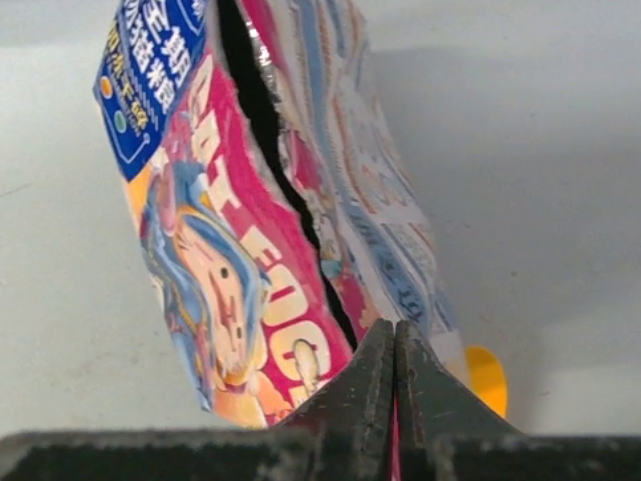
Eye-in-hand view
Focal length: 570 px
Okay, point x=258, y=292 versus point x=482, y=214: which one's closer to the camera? point x=258, y=292
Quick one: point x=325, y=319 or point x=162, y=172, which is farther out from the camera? point x=162, y=172
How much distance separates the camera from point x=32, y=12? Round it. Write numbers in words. fifty centimetres
